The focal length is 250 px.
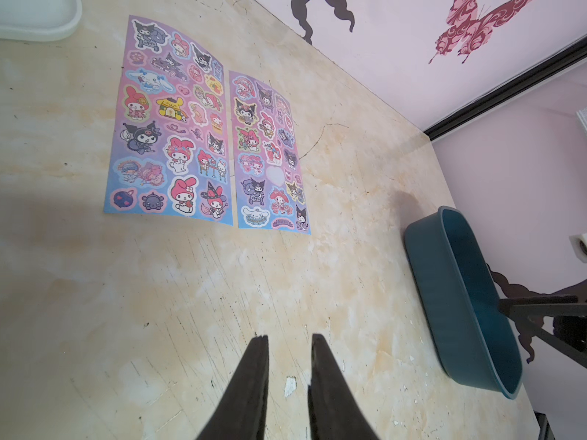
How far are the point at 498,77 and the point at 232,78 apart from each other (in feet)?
2.525

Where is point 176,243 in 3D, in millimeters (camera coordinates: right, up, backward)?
(-81, -15, -166)

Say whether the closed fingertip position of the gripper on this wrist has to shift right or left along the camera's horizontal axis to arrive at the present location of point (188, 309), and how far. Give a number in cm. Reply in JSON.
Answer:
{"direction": "left", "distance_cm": 6.5}

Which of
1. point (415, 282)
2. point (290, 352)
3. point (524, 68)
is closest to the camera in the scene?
point (290, 352)

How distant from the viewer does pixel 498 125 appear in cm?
71.1

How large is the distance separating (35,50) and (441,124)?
92.3 cm

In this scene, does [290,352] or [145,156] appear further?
[290,352]

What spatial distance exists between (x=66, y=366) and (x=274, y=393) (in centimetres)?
12.7

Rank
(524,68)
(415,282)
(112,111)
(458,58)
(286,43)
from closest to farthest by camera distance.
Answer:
1. (112,111)
2. (286,43)
3. (415,282)
4. (458,58)
5. (524,68)

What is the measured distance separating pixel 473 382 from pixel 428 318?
0.080 meters

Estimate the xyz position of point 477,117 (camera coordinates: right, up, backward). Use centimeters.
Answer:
(54.7, 28.7, -74.5)

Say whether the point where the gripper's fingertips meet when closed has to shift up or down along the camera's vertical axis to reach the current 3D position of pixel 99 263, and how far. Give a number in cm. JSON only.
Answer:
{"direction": "up", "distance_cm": 2.4}

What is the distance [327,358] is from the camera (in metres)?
0.081

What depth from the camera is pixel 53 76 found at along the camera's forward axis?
0.145 m

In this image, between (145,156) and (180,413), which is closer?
(180,413)

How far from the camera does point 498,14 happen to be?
1.655ft

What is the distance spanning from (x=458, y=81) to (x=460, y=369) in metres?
0.650

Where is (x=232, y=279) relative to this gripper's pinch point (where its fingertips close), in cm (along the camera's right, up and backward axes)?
(-4.3, 0.5, -9.0)

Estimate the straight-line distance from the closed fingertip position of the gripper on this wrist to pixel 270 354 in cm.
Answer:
10.6

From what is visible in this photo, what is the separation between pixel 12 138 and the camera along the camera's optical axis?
124 millimetres

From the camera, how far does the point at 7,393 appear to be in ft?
0.334

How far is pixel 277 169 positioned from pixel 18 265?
19.5 centimetres

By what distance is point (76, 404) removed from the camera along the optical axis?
11.5cm

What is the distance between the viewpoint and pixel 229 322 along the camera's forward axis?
17.5cm

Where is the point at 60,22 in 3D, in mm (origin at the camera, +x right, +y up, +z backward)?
(-155, 123, -152)

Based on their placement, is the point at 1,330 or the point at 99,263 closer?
the point at 1,330

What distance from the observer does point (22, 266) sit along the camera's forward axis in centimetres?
11.5
